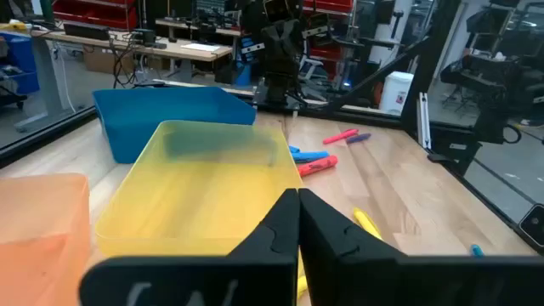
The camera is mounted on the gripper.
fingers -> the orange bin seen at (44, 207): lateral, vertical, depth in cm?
23.8 to the left, 8.5 down, 13.8 forward
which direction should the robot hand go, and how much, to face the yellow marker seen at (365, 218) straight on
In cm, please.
11.0 to the right, 14.6 down
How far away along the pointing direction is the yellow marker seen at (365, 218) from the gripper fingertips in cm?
21.7
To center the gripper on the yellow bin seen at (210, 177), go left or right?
left
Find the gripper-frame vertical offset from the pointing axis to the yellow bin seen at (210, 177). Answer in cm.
11.8 down
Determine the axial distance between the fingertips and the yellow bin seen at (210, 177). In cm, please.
28.4
